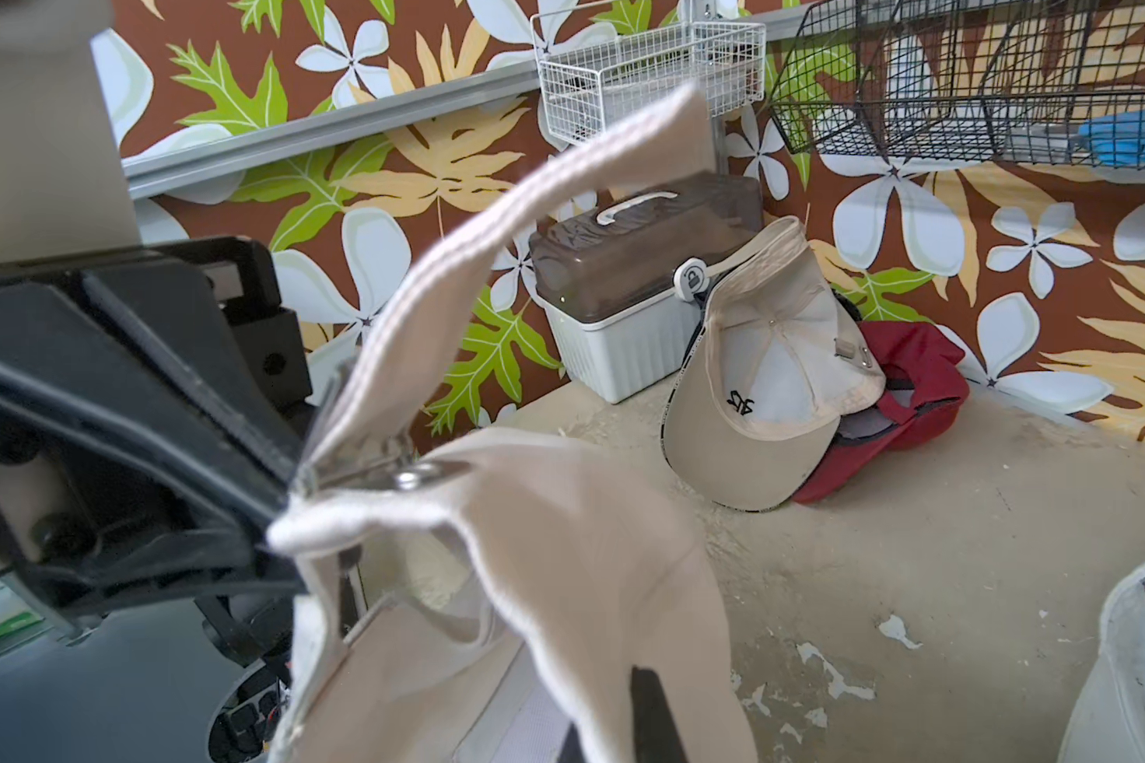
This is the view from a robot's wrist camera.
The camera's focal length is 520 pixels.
(1) In this image, is the white cap seen at (x=782, y=369) narrower than 120 mm? Return JSON.
Solution: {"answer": false}
(2) How far off is the white cap seen at (x=782, y=369) from whoever took this picture (millimetres)? No need to be exact. Return JSON.
Solution: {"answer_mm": 589}
